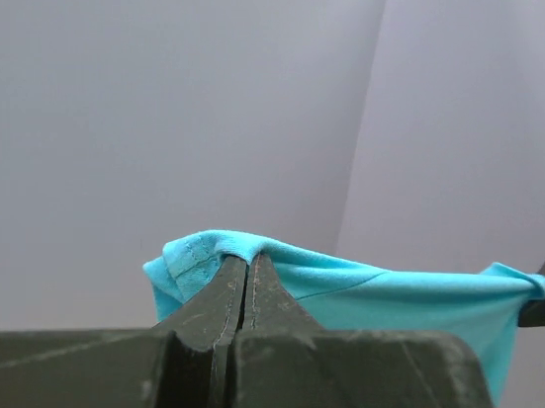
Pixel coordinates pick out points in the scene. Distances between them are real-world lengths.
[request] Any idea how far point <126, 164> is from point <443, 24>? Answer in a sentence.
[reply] Measured point to point, point <126, 164> and point <443, 24> are 26.3 in apart.
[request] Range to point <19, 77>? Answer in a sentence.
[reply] Relative to the camera, point <19, 77> sits at a depth of 19.9 in.
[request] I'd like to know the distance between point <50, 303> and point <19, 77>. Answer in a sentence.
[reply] In the real scene, point <50, 303> and point <19, 77> are separated by 13.6 in, point to point.
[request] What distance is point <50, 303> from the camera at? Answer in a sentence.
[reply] Relative to the camera, point <50, 303> sits at a depth of 24.0 in.
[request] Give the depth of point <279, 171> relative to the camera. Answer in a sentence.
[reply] The distance between the lens and point <279, 171> is 32.8 in.
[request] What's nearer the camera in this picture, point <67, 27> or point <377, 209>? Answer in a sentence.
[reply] Of point <67, 27> and point <377, 209>, the shallower in depth is point <67, 27>.
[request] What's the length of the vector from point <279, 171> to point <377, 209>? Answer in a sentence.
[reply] The distance from point <279, 171> to point <377, 209> is 11.2 in.
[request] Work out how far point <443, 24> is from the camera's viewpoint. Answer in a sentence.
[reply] The camera's distance to point <443, 24> comes out to 30.9 in.
